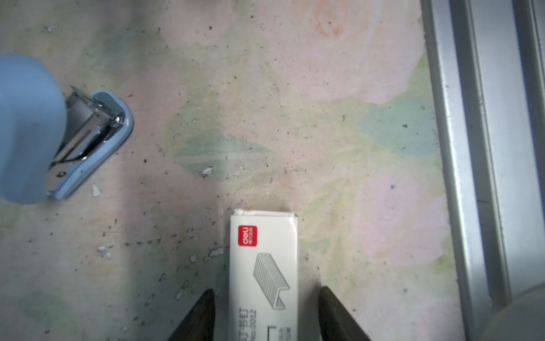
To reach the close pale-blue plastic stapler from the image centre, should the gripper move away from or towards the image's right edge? away from
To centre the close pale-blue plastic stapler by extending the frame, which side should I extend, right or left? left
